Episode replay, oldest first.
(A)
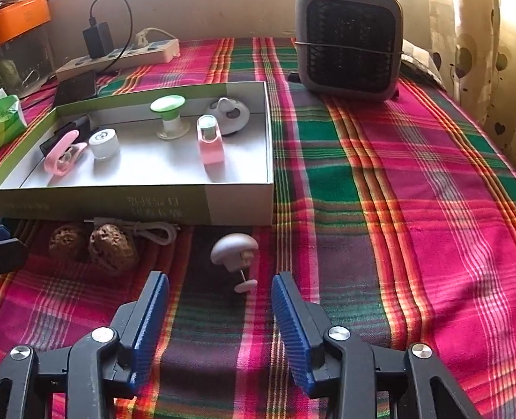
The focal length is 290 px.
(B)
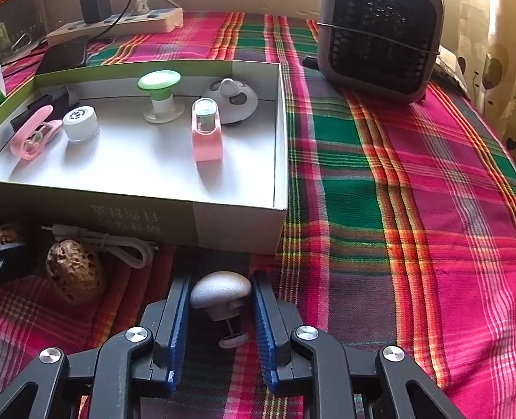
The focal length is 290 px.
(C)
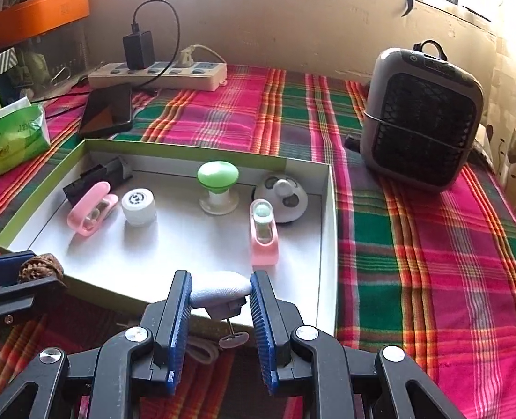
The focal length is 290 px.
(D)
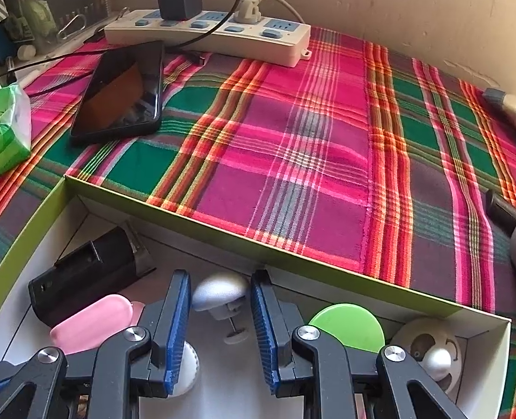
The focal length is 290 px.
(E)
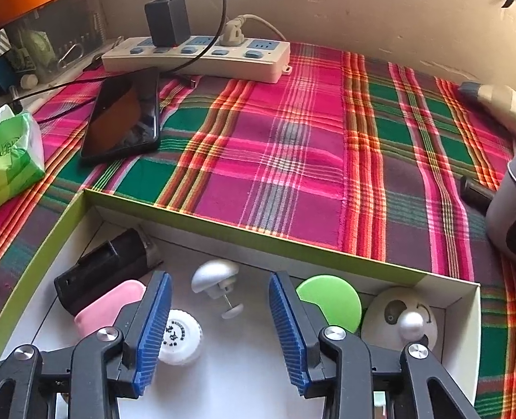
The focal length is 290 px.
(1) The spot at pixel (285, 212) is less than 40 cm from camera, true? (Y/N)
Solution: Y
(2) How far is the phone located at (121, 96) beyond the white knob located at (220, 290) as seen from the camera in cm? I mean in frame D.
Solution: 10.2
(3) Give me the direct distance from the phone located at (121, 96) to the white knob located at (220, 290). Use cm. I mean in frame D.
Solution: 19.0
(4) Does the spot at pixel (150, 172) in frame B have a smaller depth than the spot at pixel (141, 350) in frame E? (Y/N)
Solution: N
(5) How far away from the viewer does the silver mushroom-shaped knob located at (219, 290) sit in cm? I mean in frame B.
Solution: 10.4
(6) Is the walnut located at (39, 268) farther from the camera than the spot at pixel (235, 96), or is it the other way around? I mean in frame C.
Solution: spot at pixel (235, 96)
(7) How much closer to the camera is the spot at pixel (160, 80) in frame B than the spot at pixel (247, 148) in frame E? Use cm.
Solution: 3.8
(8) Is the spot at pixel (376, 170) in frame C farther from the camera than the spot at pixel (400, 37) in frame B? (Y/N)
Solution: Y
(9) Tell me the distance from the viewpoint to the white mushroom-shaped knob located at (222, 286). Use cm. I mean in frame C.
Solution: 10.6
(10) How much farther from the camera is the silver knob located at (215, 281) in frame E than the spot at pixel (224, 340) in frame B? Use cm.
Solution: 2.7
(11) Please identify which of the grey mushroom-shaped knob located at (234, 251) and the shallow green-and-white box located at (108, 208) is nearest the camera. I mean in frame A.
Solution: grey mushroom-shaped knob
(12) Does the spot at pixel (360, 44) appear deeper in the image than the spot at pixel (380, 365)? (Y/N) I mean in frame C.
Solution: Y
